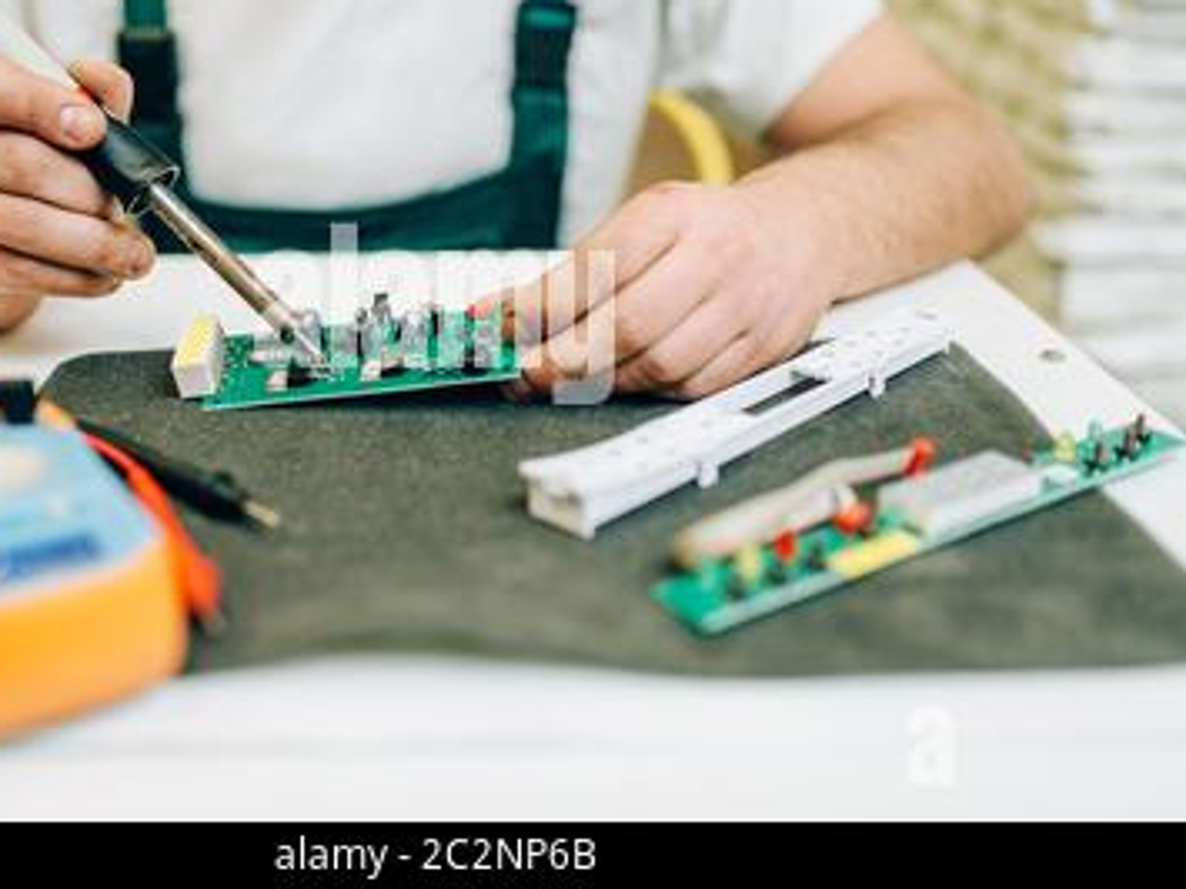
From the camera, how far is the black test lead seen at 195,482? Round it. About 65 centimetres.
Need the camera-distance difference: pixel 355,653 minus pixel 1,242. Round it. Approximately -19 centimetres.
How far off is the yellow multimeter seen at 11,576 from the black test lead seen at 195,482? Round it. I'd say 10 centimetres.
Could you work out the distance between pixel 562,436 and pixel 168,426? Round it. roughly 13 centimetres
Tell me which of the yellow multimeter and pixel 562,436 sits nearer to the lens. The yellow multimeter sits closer.
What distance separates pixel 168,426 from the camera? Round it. It's 73 centimetres away.
